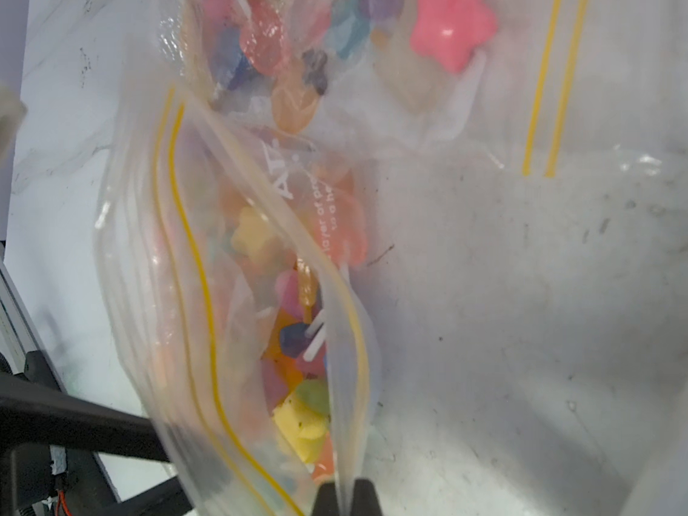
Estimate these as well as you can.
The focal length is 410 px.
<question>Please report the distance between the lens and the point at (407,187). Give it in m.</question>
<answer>0.13 meters.</answer>
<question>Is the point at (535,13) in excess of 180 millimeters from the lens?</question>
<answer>Nope.</answer>
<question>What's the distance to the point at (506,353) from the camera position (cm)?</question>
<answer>11 centimeters.</answer>
